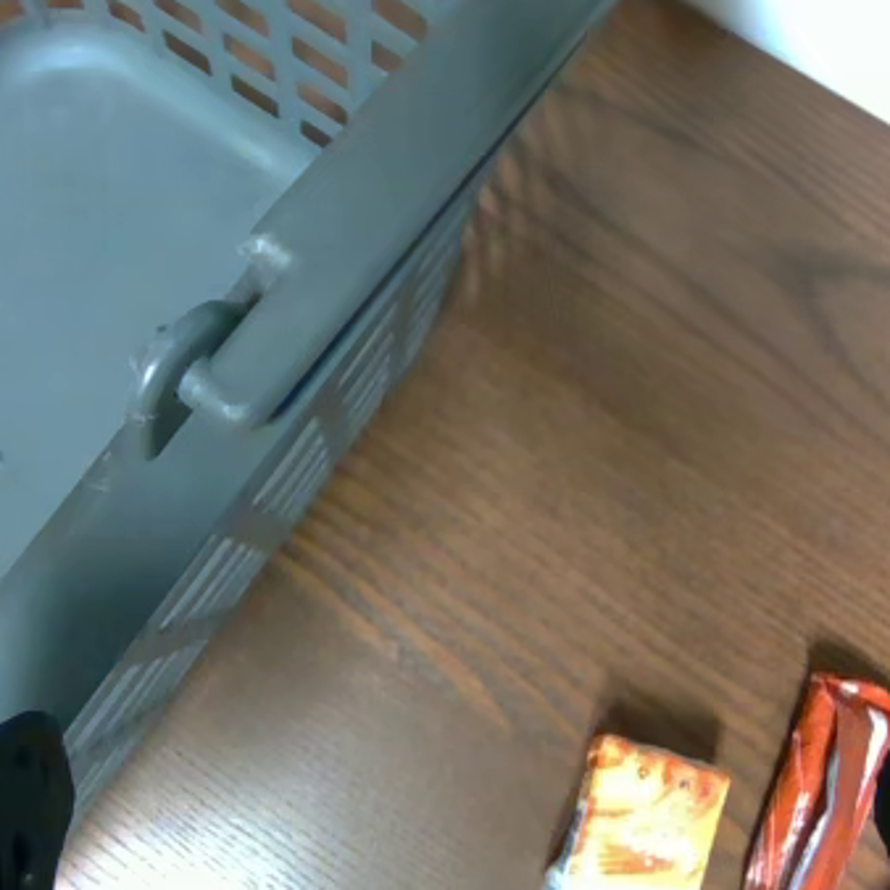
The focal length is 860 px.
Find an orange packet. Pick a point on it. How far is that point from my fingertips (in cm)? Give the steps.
Where the fingertips would meet: at (459, 764), depth ≈ 9.5 cm
Orange packet: at (622, 883), depth ≈ 32.0 cm
Ahead = object depth - fingertip depth = 32.0 - 9.5 = 22.5 cm
Right of the fingertips ≈ 5.9 cm
Down from the fingertips ≈ 12.5 cm
Total distance = √(ahead² + right² + down²) = √(22.5² + 5.9² + 12.5²) = 26.4 cm
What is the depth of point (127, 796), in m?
0.35
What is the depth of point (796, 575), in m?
0.38
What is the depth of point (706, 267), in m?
0.41
